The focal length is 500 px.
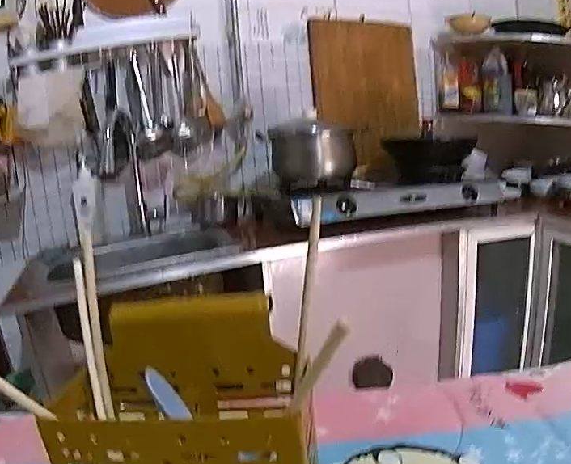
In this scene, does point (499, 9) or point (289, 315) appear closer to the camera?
point (289, 315)

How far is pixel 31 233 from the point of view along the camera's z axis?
4.825 ft

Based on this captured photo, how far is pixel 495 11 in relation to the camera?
1.984m

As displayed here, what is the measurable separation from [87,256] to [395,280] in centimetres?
114.0

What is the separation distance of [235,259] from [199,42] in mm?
857

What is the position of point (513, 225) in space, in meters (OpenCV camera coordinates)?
(0.693, -0.044, 1.422)

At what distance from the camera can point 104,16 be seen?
1437 millimetres

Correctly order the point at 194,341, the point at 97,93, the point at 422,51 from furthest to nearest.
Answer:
1. the point at 422,51
2. the point at 97,93
3. the point at 194,341

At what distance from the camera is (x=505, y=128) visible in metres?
1.980

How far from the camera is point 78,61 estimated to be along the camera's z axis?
1.384 metres

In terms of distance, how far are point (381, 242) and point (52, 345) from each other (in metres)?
0.897

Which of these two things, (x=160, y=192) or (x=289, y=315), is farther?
(x=160, y=192)

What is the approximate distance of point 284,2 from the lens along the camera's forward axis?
1657 mm

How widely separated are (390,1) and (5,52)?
1.382 metres

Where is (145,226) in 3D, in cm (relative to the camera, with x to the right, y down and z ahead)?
(-42.7, -2.8, 149.3)

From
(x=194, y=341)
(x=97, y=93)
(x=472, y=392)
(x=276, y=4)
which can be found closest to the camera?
(x=194, y=341)

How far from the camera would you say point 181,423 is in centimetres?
22.6

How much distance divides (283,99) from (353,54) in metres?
0.320

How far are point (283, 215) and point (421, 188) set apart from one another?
0.399m

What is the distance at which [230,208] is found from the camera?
156.2 cm

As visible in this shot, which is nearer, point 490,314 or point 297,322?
point 297,322

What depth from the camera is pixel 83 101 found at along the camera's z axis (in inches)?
55.45

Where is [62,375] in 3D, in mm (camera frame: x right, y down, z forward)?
(-608, 359, 1212)
